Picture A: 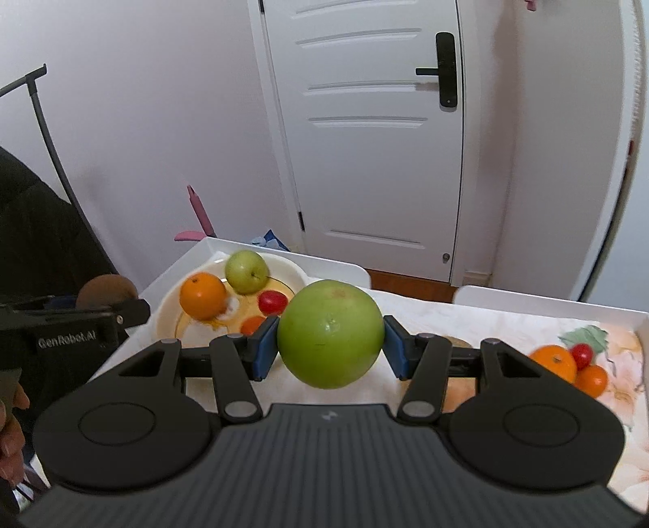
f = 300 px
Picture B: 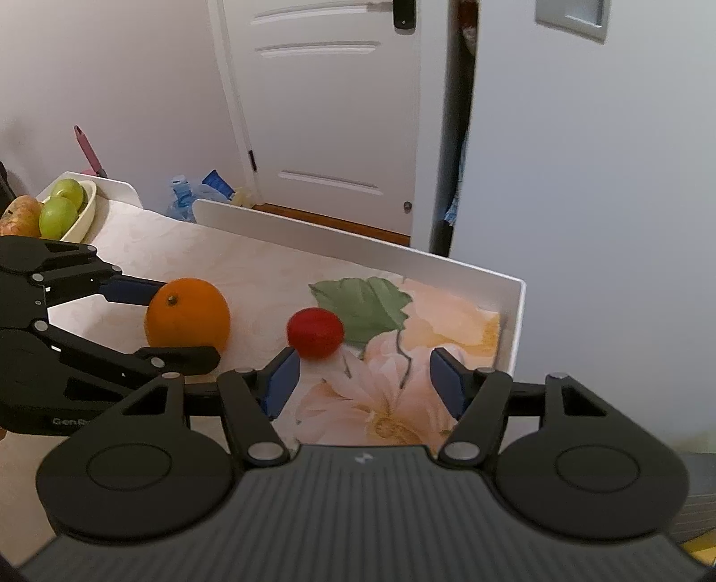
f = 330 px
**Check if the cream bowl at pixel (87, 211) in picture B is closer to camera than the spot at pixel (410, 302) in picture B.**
no

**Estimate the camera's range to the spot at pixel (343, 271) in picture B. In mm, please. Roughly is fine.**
233

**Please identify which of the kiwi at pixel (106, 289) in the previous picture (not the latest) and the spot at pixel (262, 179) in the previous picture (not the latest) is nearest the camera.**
kiwi at pixel (106, 289) in the previous picture (not the latest)

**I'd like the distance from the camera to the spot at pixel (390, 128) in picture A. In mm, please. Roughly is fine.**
1101

